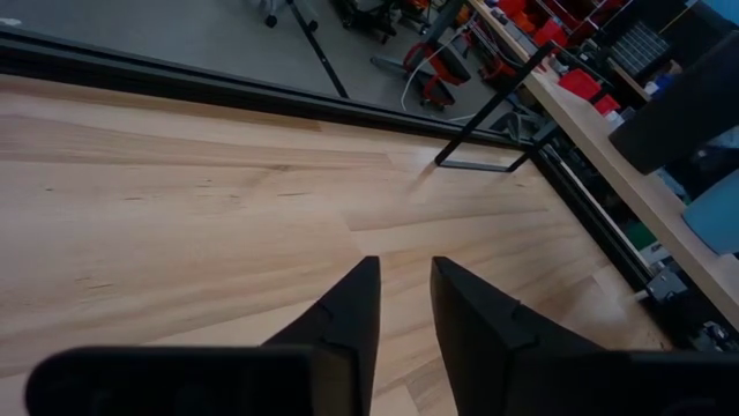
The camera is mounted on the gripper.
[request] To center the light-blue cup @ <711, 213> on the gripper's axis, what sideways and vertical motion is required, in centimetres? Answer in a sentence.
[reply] Move 31.2 cm to the right and 6.6 cm down.
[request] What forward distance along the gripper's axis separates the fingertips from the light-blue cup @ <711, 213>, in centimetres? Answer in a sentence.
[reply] I'd say 23.5 cm.
